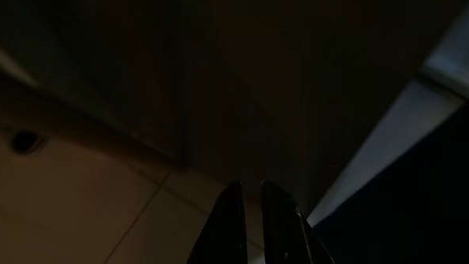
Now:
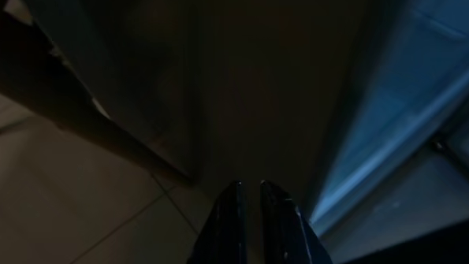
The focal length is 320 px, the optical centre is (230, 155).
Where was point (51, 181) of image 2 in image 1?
[35, 209]
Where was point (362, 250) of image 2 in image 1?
[365, 180]
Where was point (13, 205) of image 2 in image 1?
[1, 247]
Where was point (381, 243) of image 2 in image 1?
[380, 168]
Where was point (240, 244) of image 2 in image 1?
on the gripper
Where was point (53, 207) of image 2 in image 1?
[47, 235]
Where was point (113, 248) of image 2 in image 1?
[125, 255]
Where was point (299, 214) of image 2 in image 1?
on the gripper
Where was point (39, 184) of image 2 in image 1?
[22, 217]
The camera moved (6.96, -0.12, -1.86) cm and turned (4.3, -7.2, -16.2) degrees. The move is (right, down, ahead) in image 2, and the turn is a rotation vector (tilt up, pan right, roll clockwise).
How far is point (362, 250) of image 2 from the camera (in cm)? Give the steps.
Same point in image 1: (365, 180)
Lens distortion: small
With the camera's turn undone = (365, 180) rotated by (-4.3, 7.2, 16.2) degrees = (400, 252)
Shift in x = 400 - 362 = 38 px
Pixels from centre = 400 - 230 = 170 px
Depth = (focal length · move right - pixels from centre · move ahead) / shift = (320 · 6.96 - 170 · (-1.86)) / 38 = (2227.2 - (-316.2)) / 38 = 2543.4 / 38 = 66.9 cm
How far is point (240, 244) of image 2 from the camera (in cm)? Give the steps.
Same point in image 1: it moves with the camera, so can't triangulate
Estimated depth ≈ 8.2 cm
